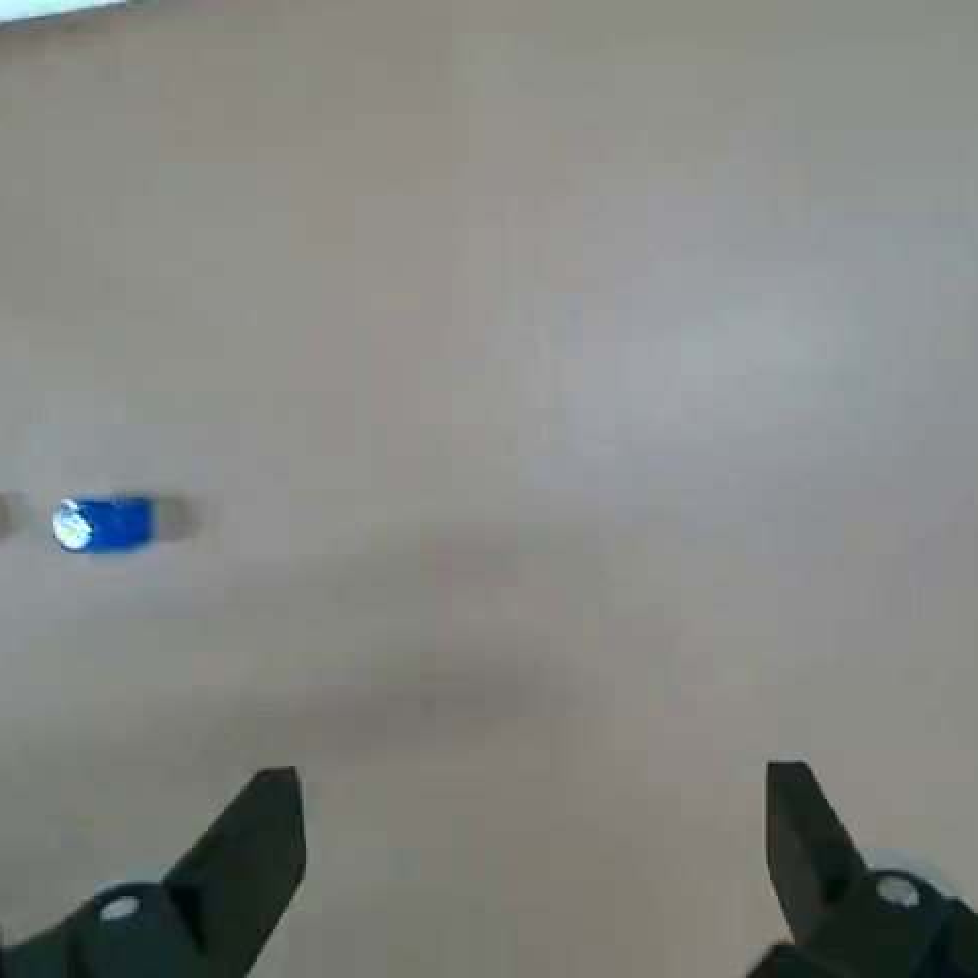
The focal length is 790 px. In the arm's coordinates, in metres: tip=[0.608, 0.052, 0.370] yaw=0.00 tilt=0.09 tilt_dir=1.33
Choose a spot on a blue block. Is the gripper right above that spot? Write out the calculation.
Blue block: pixel (115, 524)
Where the gripper would land: (563, 557)
Error right in the picture ≈ -0.262 m
Error up in the picture ≈ 0.029 m
Picture right, in the arm's axes = (cos(yaw), sin(yaw)) = (cos(0.00), sin(0.00)) = (1.000, 0.000)
Picture up, in the arm's axes = (-sin(yaw), cos(yaw)) = (0.000, 1.000)
Move = error right × picture right + error up × picture up = -0.262 × (1.000, 0.000) + 0.029 × (0.000, 1.000) = (-0.262, 0.029) m
Goal = tip + move = (0.608, 0.052) + (-0.262, 0.029) = (0.346, 0.081) m
Distance to move = √((-0.262)² + 0.029²) = 0.264 m
Lined up (within 0.02 m)? 0.264 ≥ 0.02, so no
